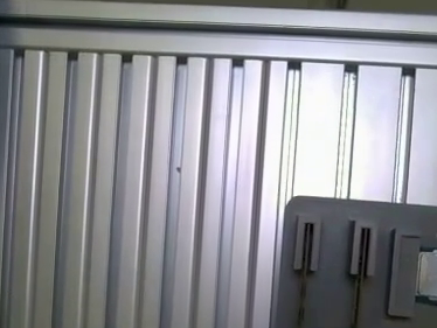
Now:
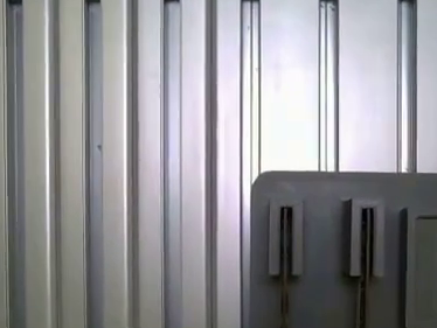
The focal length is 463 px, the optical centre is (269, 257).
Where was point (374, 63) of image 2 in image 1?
[380, 121]
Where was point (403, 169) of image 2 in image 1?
[397, 200]
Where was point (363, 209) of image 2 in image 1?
[363, 228]
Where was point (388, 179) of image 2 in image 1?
[384, 207]
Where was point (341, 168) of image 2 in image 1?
[351, 197]
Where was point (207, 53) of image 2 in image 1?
[260, 107]
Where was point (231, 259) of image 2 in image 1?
[267, 256]
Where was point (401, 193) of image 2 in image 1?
[392, 217]
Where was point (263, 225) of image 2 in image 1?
[292, 234]
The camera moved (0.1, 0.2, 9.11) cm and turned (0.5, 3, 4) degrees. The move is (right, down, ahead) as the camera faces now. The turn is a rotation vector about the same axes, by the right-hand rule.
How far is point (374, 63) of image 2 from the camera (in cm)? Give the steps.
Same point in image 1: (380, 121)
Lens distortion: small
Without the rotation = (380, 121) rotated by (-0.5, -3, -4) degrees = (345, 120)
Disparity in y = 120 - 63 = 57 px
Pixels from centre = 120 - 257 = -137 px
Depth = (focal length × move down - pixels from centre × move ahead) / disparity = (463 × 0.2 - (-137) × 9.11) / 57 = (92.6 - (-1248.07)) / 57 = 1340.67 / 57 = 23.5 cm
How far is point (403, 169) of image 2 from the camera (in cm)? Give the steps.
Same point in image 1: (397, 200)
Lens distortion: small
Without the rotation = (397, 200) rotated by (-0.5, -3, -4) degrees = (367, 197)
Disparity in x = 367 - 403 = -36 px
Pixels from centre = 367 - 269 = 98 px
Depth = (focal length × move right - pixels from centre × move ahead) / disparity = (463 × 0.1 - 98 × 9.11) / (-36) = (46.3 - 892.78) / (-36) = -846.48 / (-36) = 23.5 cm
